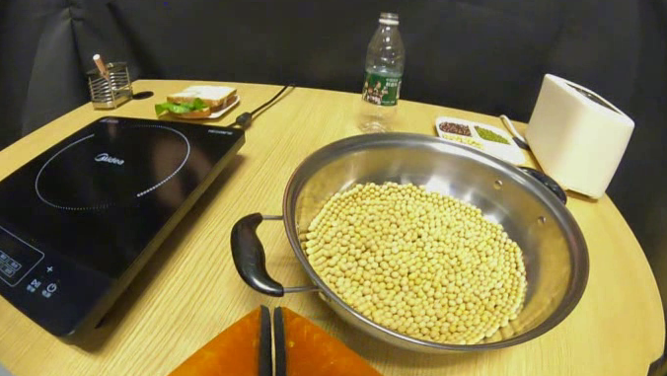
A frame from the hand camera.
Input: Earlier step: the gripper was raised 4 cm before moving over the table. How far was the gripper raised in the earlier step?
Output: The gripper was raised 4 cm.
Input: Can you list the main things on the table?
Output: Cooktop, sandwich, bottle, metal pan, divided tray, white appliance, wire holder
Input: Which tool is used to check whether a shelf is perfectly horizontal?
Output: A spirit level
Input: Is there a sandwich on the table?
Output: Yes, there is a sandwich near the back of the table.
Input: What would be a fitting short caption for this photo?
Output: Cooking items on a wooden table
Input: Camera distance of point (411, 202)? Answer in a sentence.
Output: The camera depth at point (411, 202) is 33.2 centimetres.
